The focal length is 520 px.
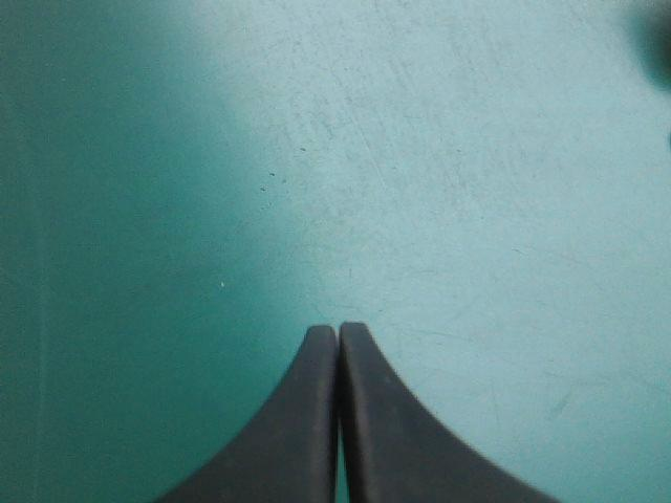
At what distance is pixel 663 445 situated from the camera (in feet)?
1.018

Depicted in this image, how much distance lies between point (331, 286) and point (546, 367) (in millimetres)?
145

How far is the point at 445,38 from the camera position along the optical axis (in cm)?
41.0

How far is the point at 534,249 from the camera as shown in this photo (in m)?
0.352

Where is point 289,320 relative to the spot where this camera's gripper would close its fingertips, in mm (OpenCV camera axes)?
(-30, 32, 230)

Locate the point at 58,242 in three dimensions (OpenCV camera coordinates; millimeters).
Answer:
(-198, 12, 380)

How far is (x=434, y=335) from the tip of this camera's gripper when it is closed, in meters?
0.233

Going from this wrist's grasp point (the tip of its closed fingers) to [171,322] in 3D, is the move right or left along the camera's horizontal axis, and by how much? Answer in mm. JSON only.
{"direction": "left", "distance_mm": 111}

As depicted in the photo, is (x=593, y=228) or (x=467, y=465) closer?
(x=467, y=465)

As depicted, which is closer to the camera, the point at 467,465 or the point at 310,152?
the point at 467,465

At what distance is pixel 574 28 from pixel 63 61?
1.335 ft

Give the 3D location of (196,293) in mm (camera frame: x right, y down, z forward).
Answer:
(-94, 47, 360)

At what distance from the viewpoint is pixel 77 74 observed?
424mm

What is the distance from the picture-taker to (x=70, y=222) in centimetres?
38.4

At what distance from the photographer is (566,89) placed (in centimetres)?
38.8

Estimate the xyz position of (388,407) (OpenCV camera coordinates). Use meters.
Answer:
(0.009, 0.028, 0.081)

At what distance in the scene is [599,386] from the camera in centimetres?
32.3

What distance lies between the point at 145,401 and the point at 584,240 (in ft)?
1.016

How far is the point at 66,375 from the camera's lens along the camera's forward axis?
349 mm

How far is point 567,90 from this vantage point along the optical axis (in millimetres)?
387

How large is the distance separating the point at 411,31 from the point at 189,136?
0.634ft

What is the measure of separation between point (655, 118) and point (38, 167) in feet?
1.501

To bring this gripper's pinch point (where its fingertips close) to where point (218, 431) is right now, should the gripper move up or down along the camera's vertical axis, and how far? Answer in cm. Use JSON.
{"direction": "down", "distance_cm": 9.9}

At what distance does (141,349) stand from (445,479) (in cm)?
32.6

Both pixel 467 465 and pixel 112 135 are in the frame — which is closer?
pixel 467 465
